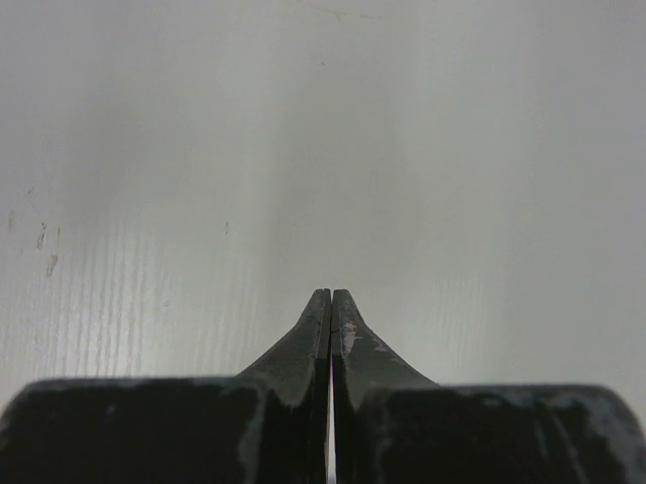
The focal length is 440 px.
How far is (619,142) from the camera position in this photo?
304 mm

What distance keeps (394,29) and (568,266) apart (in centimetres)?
19.8

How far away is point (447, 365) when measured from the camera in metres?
0.280

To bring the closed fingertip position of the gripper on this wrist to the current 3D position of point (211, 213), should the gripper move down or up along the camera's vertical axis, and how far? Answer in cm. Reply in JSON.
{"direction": "up", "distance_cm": 3.5}

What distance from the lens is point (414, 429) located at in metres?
0.031

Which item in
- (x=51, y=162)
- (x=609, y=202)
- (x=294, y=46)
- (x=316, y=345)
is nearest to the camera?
(x=316, y=345)

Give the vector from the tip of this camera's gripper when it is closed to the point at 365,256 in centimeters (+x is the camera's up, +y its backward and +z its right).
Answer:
(1.0, -11.5, 2.3)

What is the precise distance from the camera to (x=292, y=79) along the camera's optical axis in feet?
0.820

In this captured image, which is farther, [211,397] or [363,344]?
[363,344]

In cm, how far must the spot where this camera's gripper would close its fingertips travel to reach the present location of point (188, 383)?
11.7

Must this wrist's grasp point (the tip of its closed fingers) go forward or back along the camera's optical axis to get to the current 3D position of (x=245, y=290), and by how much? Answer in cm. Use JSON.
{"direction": "forward", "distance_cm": 10.0}

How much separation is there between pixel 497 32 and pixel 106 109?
0.241m

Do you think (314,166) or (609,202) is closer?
(314,166)

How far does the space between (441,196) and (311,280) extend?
98mm

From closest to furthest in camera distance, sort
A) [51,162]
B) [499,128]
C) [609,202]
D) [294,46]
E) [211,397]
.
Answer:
[211,397]
[51,162]
[294,46]
[499,128]
[609,202]

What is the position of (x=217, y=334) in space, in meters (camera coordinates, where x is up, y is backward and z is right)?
(-0.052, -0.247, -0.059)

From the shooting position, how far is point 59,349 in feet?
0.754

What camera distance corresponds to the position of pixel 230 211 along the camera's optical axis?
9.67 inches

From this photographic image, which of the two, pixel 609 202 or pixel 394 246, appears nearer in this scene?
pixel 394 246

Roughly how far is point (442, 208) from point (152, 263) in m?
0.175

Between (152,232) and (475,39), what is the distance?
230mm

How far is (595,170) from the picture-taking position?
0.983 feet

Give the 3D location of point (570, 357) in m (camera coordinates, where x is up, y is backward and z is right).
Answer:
(-0.082, -0.301, 0.176)

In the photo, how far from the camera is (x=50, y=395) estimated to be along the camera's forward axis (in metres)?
0.034

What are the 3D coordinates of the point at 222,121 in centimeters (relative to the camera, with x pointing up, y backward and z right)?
(6.7, -24.3, -5.5)

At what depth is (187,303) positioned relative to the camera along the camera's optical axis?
0.243m

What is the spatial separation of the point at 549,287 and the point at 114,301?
0.899 feet
